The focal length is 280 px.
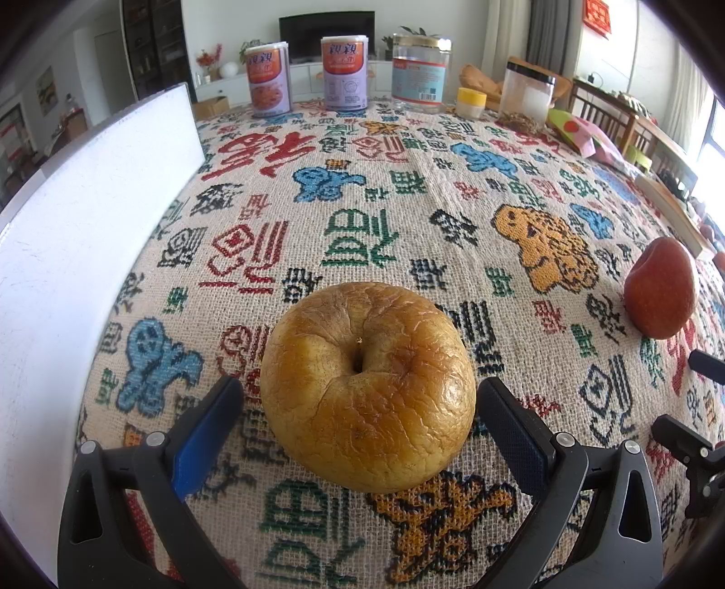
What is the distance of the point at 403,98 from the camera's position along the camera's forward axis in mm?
326

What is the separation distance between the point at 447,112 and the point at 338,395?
449 mm

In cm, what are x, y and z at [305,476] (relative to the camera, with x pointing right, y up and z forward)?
(-2.0, -6.6, 8.9)

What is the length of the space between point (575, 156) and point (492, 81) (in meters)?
1.87

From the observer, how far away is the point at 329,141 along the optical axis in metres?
0.26

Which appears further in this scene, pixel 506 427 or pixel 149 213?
pixel 149 213

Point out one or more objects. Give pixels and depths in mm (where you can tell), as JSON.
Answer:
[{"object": "clear black-lidded container", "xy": [528, 98]}, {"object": "wrinkled yellow apple", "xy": [368, 388], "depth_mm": 73}, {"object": "white board", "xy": [68, 254]}, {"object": "patterned tablecloth", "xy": [363, 190], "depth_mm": 196}, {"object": "glass jar", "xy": [422, 73]}, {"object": "small yellow-lidded pot", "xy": [470, 102], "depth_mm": 315}]

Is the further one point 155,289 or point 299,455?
point 155,289

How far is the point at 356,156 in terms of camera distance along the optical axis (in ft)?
0.77

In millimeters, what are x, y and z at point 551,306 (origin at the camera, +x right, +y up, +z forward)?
(111, -4, 133)

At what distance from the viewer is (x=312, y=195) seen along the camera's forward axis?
194 mm

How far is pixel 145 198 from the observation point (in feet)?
0.54

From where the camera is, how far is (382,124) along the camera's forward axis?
0.968ft

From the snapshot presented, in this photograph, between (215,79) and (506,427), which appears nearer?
(506,427)

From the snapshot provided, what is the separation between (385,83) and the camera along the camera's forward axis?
1954 millimetres

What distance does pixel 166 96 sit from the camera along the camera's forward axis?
0.15 meters

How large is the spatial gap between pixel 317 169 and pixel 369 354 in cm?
19.0
